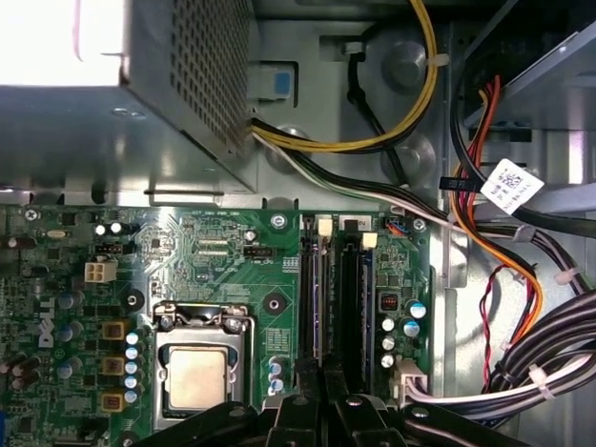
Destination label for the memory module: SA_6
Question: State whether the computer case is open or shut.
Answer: open

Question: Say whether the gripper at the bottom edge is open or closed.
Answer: closed

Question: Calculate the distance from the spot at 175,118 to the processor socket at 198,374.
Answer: 14.8 cm.

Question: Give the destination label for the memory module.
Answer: SA_6

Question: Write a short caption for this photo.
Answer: A robot gripper reaches into a desktop computer with a green circuit board and bundled cables.

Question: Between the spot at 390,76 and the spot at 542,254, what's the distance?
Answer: 13.0 cm.

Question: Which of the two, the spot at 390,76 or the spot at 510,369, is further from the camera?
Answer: The spot at 390,76.

